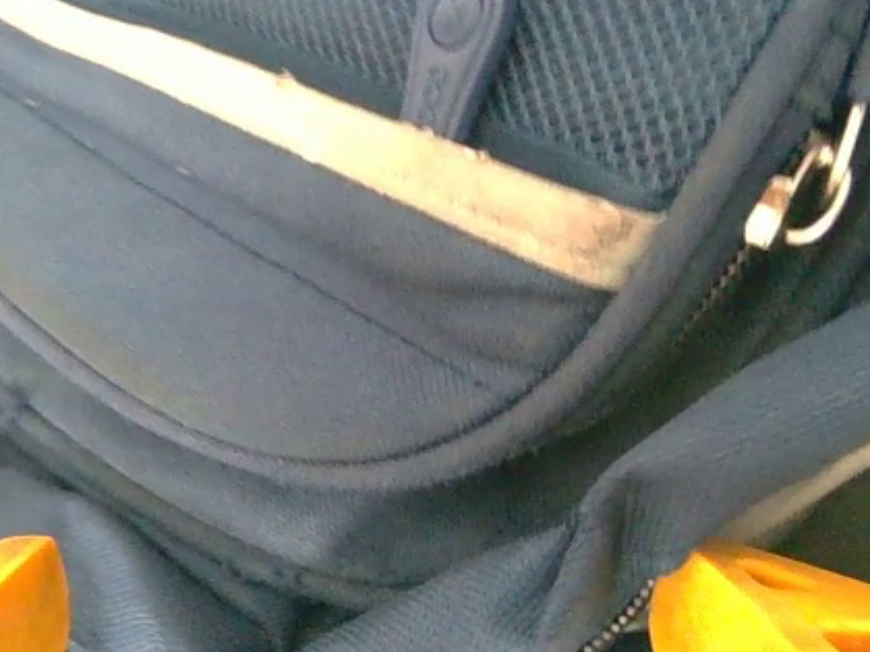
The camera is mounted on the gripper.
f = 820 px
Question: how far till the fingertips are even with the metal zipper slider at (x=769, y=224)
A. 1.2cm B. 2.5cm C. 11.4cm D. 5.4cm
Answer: A

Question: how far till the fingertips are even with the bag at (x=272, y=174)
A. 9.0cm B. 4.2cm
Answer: B

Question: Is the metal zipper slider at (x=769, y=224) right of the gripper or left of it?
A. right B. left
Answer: A

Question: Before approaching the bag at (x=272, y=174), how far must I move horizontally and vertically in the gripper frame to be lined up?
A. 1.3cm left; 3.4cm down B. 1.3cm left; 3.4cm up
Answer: B

